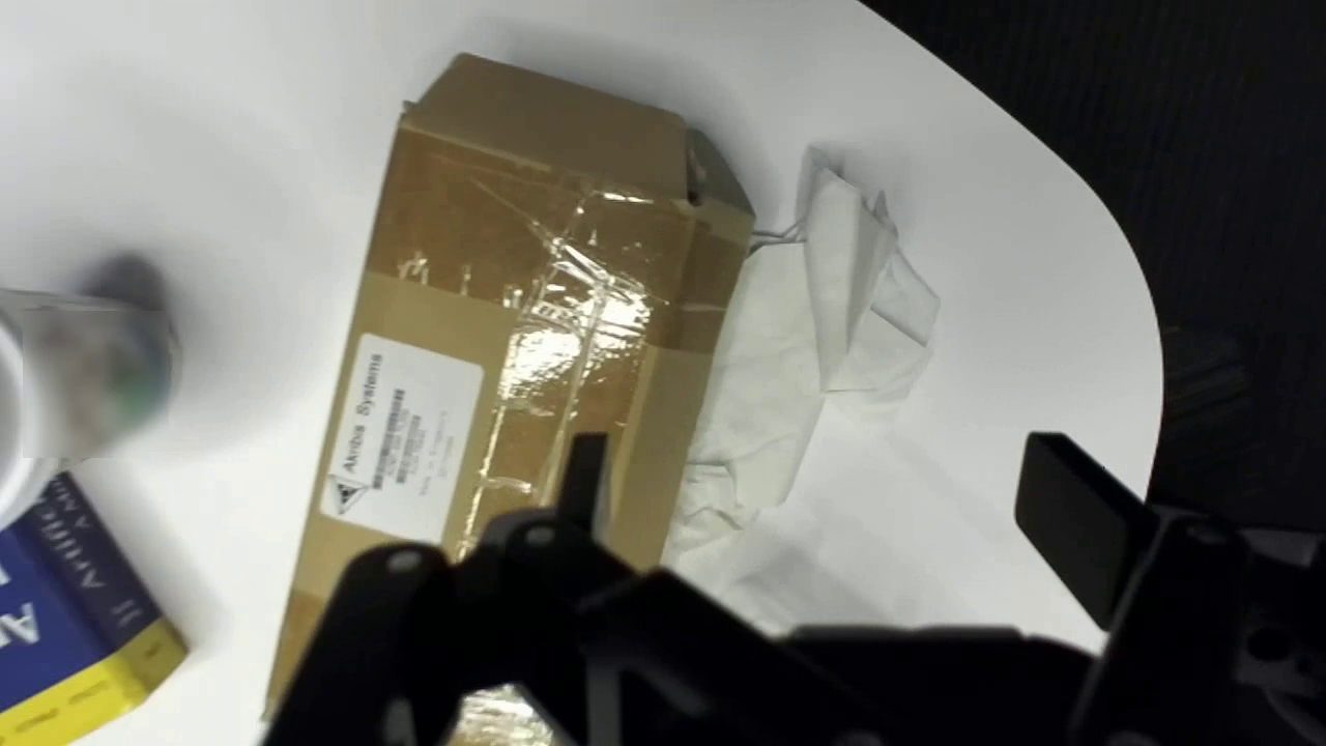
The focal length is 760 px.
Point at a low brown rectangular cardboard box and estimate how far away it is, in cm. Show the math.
Location: (527, 364)
Endpoints: (338, 375), (683, 461)
Apparent size = sqrt((683 - 338)^2 + (461 - 375)^2) = 356 px
True size: about 14.4 cm
Distance = focal length * true size / apparent size = 760 * 14.4 / 356 = 30.7 cm
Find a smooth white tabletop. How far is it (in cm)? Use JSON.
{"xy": [1015, 270], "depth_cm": 37.5}
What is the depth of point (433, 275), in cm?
29.3
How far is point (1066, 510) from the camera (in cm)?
14.0
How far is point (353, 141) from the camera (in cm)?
33.5
